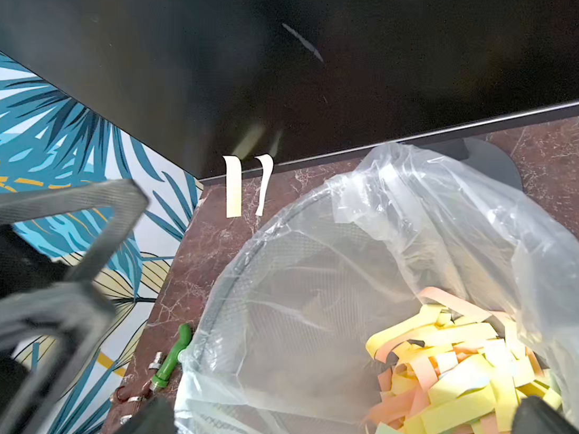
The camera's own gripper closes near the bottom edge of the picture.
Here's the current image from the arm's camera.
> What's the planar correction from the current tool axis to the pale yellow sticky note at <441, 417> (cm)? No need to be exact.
Move the gripper 9 cm to the right and 22 cm down.
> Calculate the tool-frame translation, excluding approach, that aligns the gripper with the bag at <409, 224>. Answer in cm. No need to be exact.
The in-plane displacement from the gripper axis to the bag at <409, 224> amounts to 4 cm to the right and 2 cm down.
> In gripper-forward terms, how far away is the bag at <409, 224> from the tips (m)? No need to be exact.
About 0.14 m along the axis.
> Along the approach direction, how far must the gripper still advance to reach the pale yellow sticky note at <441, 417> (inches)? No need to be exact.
Looks like 6 in.
